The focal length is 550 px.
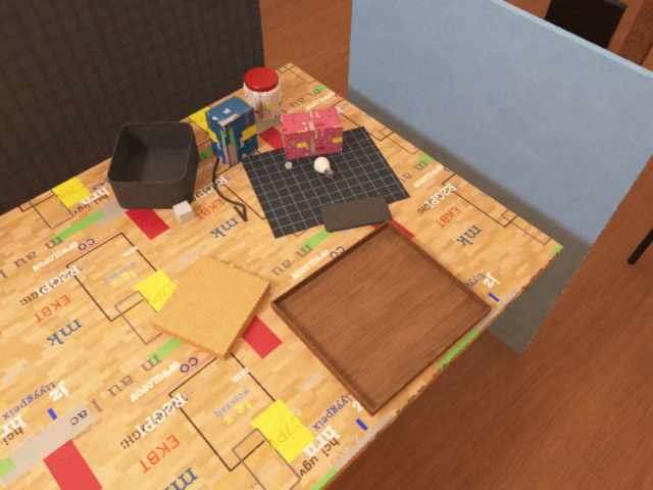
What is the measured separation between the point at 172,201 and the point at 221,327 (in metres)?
0.32

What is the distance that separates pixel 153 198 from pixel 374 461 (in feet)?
3.35

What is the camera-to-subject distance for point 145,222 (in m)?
1.12

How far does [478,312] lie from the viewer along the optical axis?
1.00 metres

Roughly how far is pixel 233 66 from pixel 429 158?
62.2 centimetres

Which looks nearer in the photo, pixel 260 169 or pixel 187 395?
pixel 187 395

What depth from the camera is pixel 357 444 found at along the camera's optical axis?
0.86 meters

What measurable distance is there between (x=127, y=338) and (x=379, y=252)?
490 mm

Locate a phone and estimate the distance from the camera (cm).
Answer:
(355,213), 113.3 cm

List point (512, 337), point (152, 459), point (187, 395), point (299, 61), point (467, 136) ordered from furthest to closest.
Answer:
point (299, 61)
point (512, 337)
point (467, 136)
point (187, 395)
point (152, 459)

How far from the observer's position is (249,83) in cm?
124.4

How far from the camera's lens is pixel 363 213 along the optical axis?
113.3 centimetres

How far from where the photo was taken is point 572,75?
114.5cm

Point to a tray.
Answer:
(380, 314)

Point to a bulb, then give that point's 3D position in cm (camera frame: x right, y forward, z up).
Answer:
(323, 166), at (-0.5, 118.8, 16.8)

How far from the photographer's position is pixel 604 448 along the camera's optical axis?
65.30 inches

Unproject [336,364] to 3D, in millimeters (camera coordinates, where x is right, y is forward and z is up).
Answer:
(16, 937, -204)

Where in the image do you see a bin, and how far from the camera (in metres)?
(154, 163), 1.221 metres

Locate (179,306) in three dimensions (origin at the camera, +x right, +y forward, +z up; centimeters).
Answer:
(-26.1, 97.7, -10.9)

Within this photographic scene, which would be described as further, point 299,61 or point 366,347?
point 299,61

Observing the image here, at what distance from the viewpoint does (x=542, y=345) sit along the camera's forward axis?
186.4 cm
